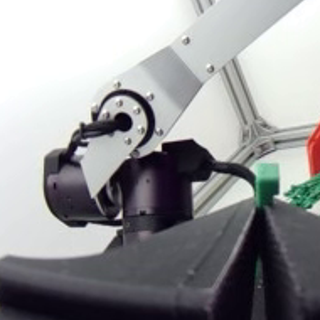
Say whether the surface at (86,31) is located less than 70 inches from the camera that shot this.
yes
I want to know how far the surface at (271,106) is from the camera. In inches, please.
Somewhere near 35.6 inches.
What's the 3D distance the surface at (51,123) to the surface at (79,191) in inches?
It comes to 14.0 inches.
